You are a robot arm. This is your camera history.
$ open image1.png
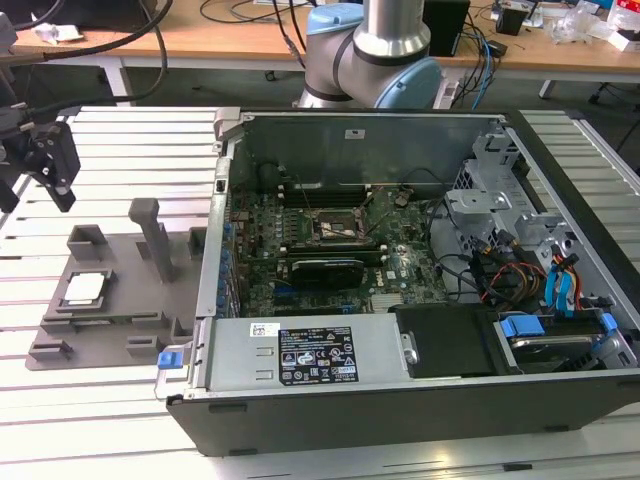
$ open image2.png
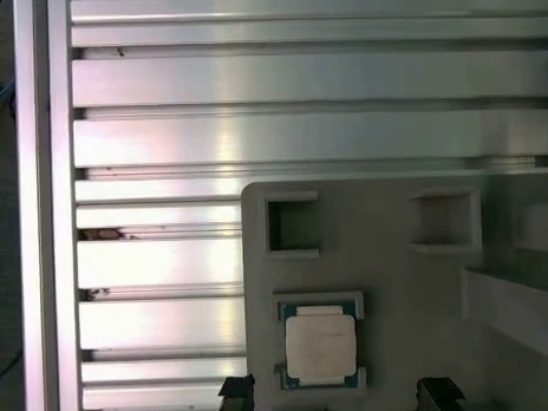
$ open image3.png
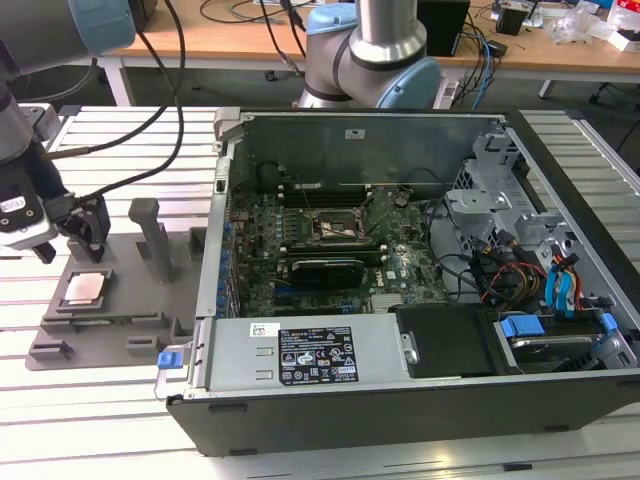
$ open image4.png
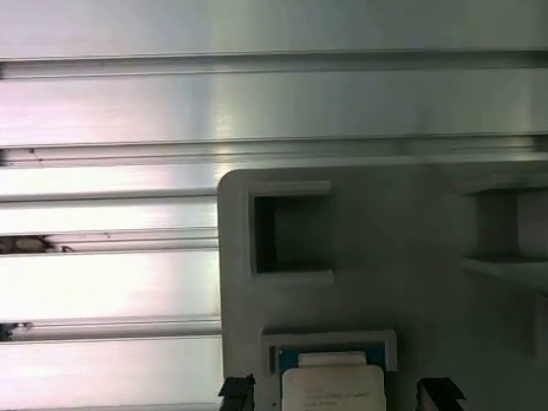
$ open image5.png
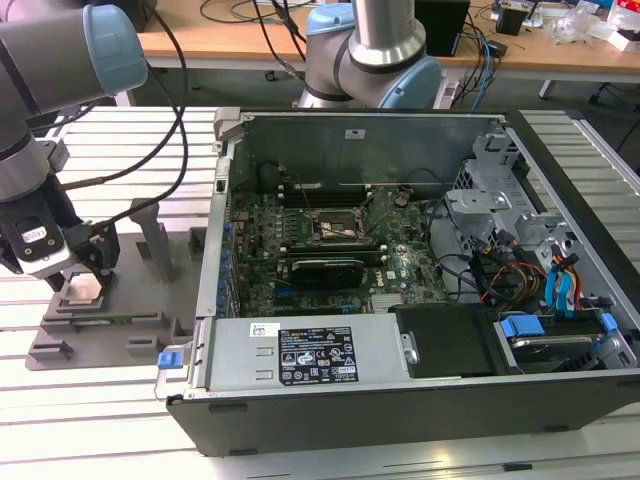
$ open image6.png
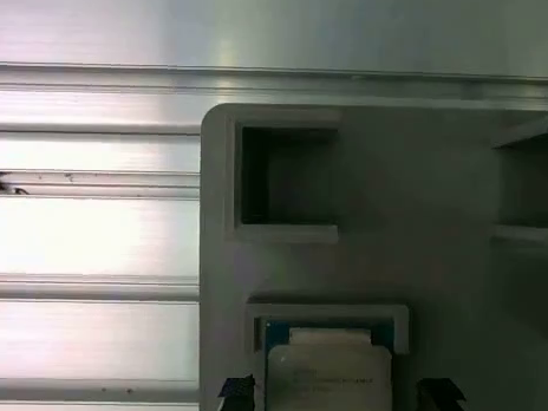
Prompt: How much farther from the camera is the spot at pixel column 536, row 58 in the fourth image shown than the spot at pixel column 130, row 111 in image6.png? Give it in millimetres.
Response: 30

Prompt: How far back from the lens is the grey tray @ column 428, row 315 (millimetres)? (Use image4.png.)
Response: 204

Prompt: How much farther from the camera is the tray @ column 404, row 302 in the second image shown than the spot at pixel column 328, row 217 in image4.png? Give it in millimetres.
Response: 89

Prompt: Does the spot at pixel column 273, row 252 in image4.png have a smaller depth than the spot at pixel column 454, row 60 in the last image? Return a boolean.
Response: false

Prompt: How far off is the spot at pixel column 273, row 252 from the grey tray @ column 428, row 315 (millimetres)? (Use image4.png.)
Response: 75

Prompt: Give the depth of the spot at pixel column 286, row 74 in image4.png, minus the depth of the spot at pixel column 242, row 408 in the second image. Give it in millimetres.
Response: 92

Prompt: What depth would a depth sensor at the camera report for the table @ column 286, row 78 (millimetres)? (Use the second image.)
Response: 311

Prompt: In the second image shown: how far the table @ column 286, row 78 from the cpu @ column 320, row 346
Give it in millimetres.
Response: 174

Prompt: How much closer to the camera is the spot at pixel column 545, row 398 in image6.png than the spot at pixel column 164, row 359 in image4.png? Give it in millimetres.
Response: 46

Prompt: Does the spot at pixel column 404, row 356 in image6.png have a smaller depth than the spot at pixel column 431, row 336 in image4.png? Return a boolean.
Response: true

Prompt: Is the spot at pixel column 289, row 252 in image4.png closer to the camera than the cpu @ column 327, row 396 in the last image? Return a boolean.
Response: false

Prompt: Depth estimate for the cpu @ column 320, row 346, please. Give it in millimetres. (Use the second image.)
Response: 284

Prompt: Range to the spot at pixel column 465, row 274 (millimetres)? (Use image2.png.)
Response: 293

